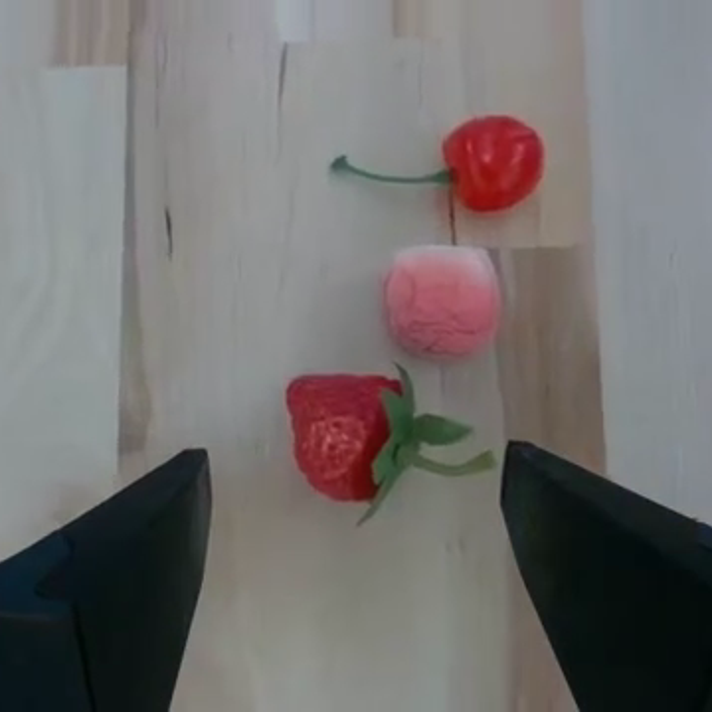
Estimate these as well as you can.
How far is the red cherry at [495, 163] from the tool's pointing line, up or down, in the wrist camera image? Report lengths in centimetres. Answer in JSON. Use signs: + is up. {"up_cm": 4.8}
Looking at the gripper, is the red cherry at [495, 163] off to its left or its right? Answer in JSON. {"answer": "right"}
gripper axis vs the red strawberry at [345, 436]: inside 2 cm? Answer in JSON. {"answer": true}
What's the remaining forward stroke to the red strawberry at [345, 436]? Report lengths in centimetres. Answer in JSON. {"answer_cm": 3.4}
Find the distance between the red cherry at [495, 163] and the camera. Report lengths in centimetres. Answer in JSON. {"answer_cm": 16.1}
